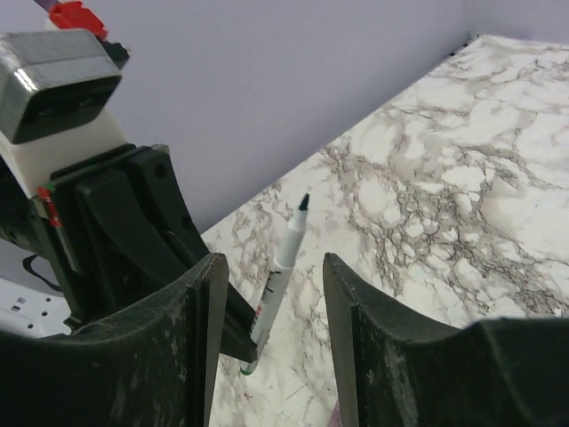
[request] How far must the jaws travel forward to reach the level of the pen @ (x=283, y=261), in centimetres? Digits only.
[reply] 0.6
